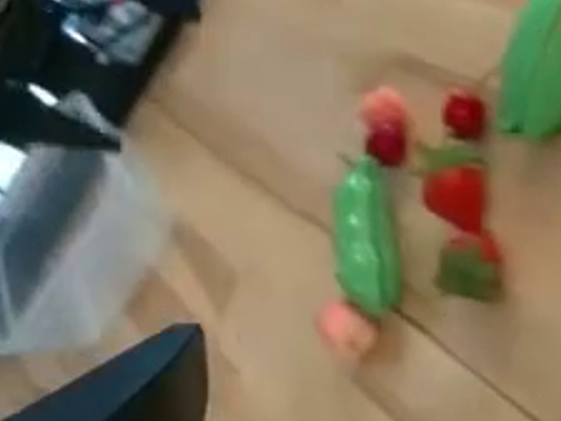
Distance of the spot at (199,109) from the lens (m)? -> 0.677 m
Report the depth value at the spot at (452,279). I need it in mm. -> 368 mm
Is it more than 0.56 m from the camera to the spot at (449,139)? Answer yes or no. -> no
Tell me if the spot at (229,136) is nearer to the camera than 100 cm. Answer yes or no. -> yes
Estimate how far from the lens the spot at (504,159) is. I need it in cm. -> 40.8 cm
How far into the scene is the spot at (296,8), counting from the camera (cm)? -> 62.2 cm
